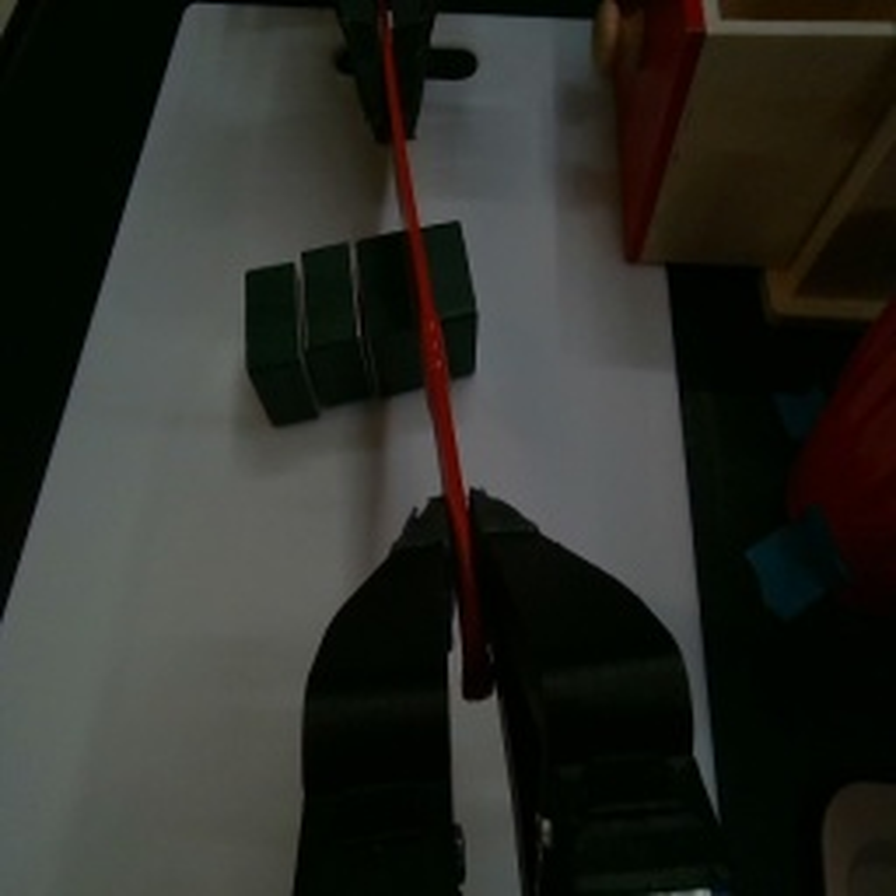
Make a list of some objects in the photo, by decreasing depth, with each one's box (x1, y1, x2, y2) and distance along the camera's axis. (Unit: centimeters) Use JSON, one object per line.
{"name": "blue tape piece", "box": [774, 388, 826, 441], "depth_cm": 24.6}
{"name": "red object", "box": [612, 0, 704, 262], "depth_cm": 23.2}
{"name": "dark green block", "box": [357, 224, 480, 396], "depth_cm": 22.5}
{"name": "blue tape piece", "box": [746, 508, 847, 620], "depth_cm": 22.2}
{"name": "dark green block", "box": [301, 245, 371, 406], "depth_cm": 21.6}
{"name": "dark green block", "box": [245, 262, 318, 427], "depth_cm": 21.3}
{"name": "wooden box with red front", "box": [612, 0, 896, 270], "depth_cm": 21.1}
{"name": "red object", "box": [788, 301, 896, 612], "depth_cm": 19.1}

